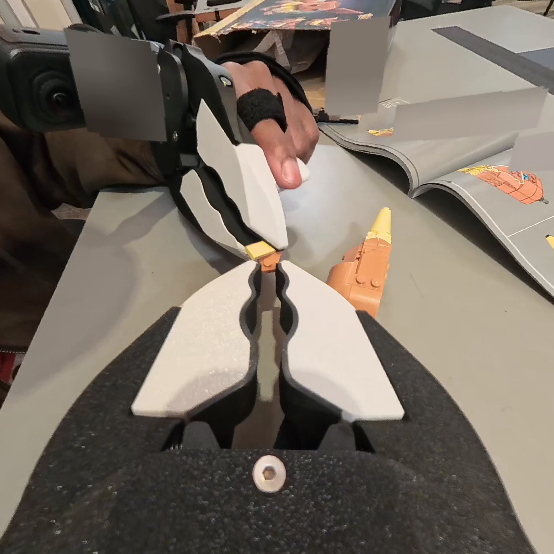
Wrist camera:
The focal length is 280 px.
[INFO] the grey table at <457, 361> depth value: 6.7 inches
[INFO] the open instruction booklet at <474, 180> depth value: 9.0 inches
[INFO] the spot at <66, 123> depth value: 6.3 inches
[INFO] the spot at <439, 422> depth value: 2.5 inches
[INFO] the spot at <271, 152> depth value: 6.0 inches
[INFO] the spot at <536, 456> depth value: 5.5 inches
